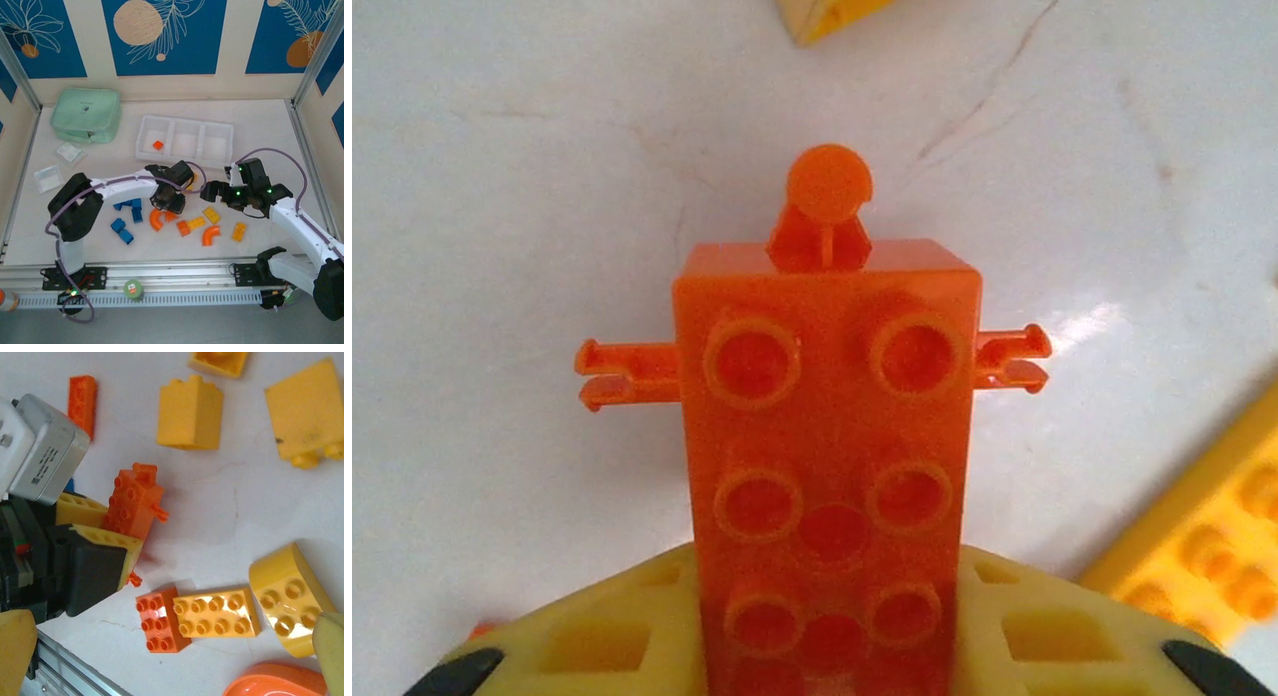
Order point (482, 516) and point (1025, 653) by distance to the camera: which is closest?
point (1025, 653)
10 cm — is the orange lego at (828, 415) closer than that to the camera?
yes
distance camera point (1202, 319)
11.5 cm
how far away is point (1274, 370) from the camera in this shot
12.1 cm
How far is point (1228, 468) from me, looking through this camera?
11.8 cm
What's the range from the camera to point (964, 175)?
10.2 cm
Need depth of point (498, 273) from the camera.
9.7 cm
